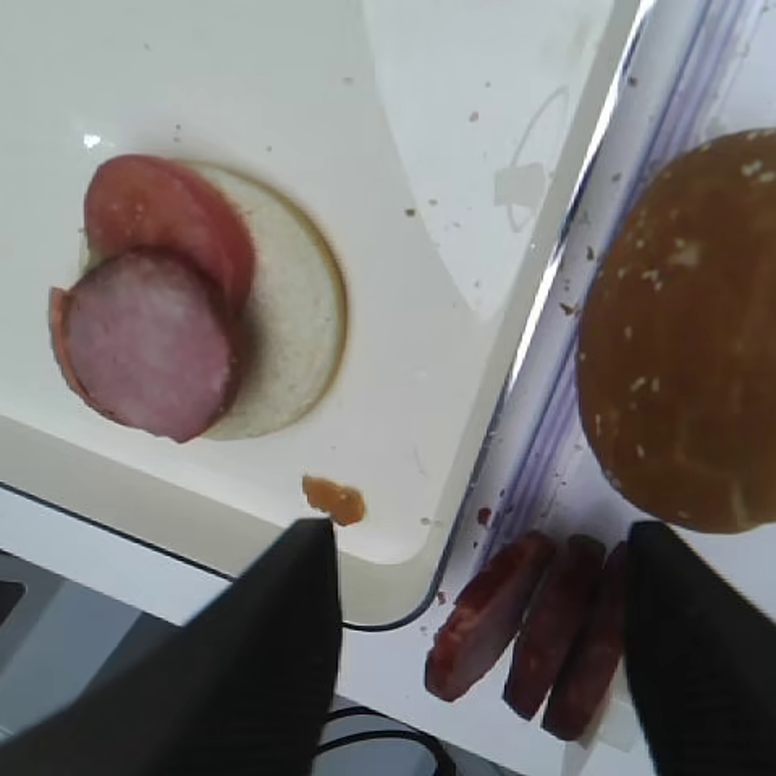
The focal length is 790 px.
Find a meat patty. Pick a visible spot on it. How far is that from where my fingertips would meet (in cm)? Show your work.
Where the fingertips would meet: at (481, 582), depth ≈ 11.9 cm
Meat patty: at (143, 332), depth ≈ 23.5 cm
Ahead = object depth - fingertip depth = 23.5 - 11.9 = 11.6 cm
Right of the fingertips ≈ -10.1 cm
Down from the fingertips ≈ -4.2 cm
Distance = √(ahead² + right² + down²) = √(11.6² + (-10.1)² + (-4.2)²) = 15.9 cm
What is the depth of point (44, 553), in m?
0.33
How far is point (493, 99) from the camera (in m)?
0.23
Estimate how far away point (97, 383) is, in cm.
24.8
